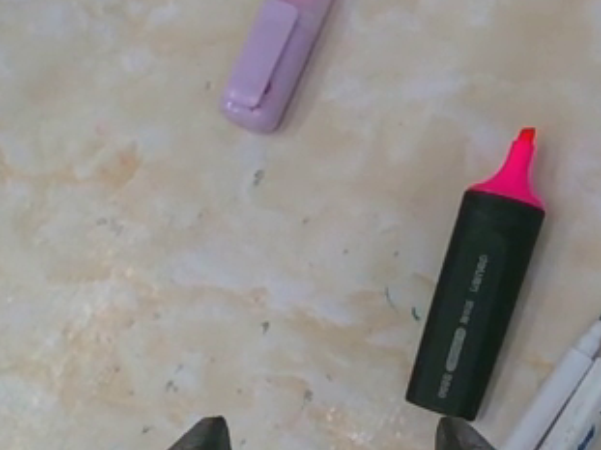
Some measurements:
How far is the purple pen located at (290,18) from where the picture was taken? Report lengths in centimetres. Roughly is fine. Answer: approximately 30cm
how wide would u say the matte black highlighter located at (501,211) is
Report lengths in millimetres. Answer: approximately 26mm
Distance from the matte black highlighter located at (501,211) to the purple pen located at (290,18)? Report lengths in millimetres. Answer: approximately 106mm
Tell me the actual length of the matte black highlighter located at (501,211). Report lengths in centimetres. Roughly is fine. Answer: approximately 10cm
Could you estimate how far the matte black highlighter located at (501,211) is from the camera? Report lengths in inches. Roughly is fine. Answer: approximately 11in
